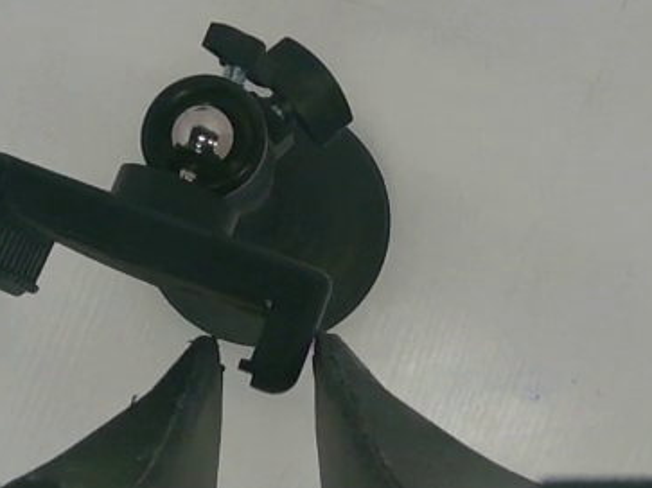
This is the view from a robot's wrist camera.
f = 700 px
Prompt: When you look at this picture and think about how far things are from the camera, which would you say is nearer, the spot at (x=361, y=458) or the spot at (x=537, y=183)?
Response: The spot at (x=361, y=458), I think.

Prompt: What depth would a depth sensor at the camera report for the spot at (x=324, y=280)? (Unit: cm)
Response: It's about 13.2 cm away.

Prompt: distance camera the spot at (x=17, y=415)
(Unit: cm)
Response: Estimated at 31.1 cm.

